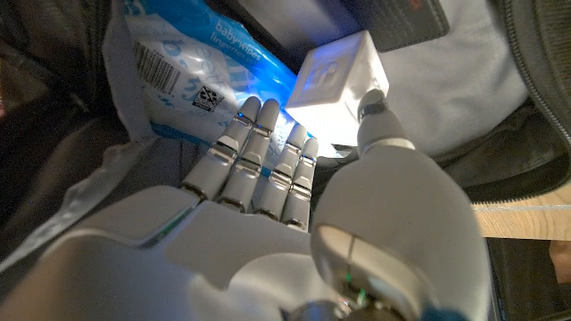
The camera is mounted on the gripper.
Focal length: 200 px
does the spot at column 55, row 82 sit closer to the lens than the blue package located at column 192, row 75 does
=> Yes.
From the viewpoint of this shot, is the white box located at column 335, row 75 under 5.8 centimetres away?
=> No.
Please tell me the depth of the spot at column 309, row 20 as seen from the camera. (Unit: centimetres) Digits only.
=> 13.2
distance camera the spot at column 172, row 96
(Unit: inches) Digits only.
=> 6.7
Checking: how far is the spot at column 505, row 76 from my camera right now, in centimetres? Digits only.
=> 10.7
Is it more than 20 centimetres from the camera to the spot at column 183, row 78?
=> No.
